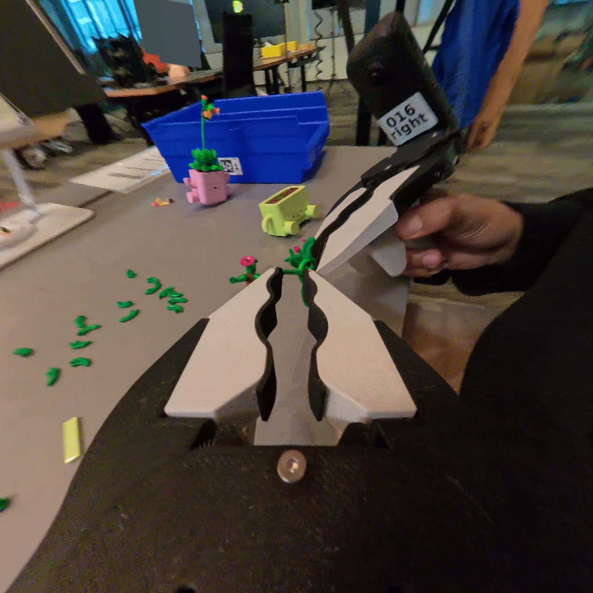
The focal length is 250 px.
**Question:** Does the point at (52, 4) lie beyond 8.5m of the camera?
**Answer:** No.

